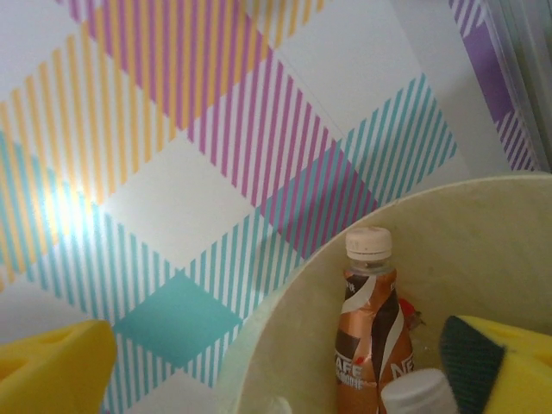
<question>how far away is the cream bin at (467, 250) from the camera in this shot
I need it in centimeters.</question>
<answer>25.8 centimeters</answer>
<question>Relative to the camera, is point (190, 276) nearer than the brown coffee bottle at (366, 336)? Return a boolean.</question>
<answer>false</answer>
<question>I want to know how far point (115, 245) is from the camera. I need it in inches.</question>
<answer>10.8 inches</answer>
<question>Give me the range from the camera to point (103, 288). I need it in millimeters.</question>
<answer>289 millimeters</answer>
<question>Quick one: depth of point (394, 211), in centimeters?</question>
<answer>25.1 centimeters</answer>
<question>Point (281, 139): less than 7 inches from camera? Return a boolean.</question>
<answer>false</answer>
